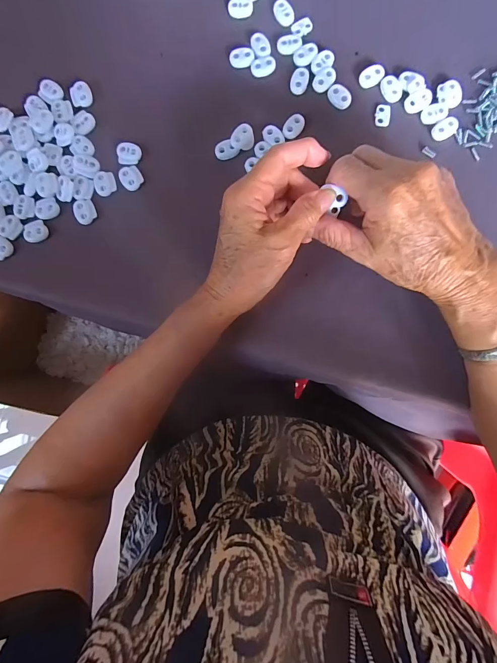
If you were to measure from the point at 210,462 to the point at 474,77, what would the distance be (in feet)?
1.397

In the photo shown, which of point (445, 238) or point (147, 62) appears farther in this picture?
point (147, 62)

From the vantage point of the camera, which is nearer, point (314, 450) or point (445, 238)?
point (445, 238)

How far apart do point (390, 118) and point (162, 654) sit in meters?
0.411

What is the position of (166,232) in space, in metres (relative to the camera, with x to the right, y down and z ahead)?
(-0.082, -0.098, 0.322)

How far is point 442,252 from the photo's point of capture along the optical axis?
21.7 cm

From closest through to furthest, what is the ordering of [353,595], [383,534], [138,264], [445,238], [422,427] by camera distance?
[353,595] → [445,238] → [383,534] → [138,264] → [422,427]

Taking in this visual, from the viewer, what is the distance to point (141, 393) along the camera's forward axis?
0.823ft

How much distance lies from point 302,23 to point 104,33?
7.28 inches

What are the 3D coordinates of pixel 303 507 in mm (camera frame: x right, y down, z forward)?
(43, 137, 251)

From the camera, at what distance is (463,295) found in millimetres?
225

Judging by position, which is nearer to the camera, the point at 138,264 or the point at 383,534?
the point at 383,534

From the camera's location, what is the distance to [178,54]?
0.300m

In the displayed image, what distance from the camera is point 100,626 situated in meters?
0.174

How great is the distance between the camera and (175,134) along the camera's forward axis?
0.994ft

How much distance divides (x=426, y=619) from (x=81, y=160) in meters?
0.433

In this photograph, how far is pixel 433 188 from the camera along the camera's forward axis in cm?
21.0

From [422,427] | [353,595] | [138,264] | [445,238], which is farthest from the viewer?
[422,427]

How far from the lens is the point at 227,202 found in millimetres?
227

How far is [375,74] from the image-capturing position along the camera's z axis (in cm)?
28.7

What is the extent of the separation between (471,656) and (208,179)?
390 millimetres

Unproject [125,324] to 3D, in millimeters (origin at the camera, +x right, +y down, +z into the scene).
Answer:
(-123, -7, 323)

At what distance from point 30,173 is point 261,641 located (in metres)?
0.393
